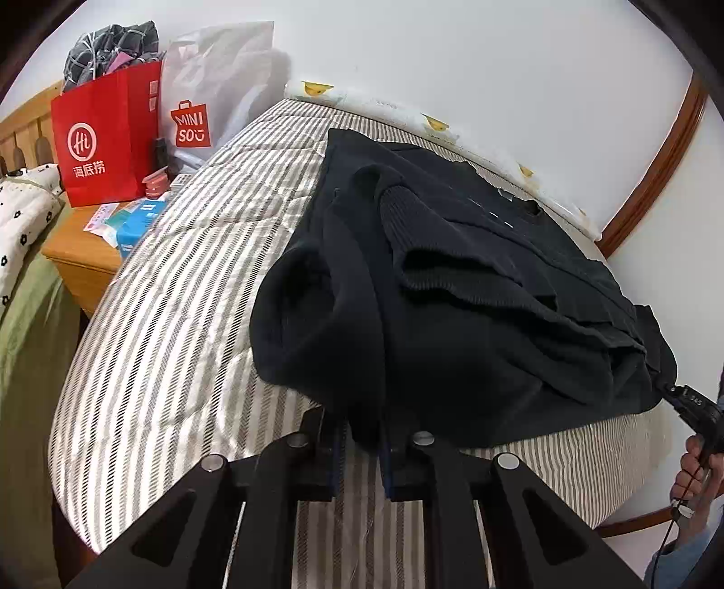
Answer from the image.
depth order the point at (212, 259) vs the point at (382, 439) - farther: The point at (212, 259)
the point at (392, 88) depth beyond the point at (266, 220): 22.5 centimeters
real distance the point at (212, 259) to the point at (211, 452): 11.4 centimeters
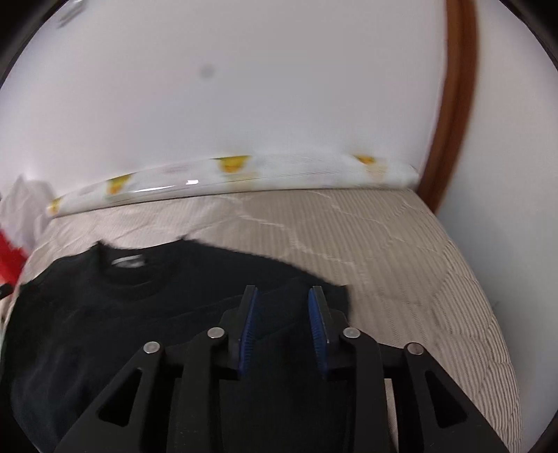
depth order the point at (327, 231) vs the point at (217, 186) - farther: The point at (217, 186)
the point at (398, 127) depth beyond the point at (129, 341): 21.5 centimeters
real distance the point at (104, 266) to the point at (327, 231): 33.5 centimeters
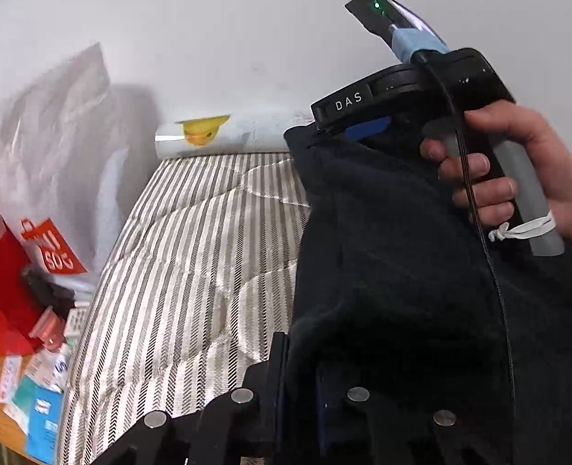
depth order the point at (68, 258) vs the point at (192, 116) - farther: The point at (192, 116)
the point at (227, 80) depth beyond the point at (271, 229): 9.9 centimeters
real distance the point at (192, 116) to the point at (68, 258): 23.3 centimeters
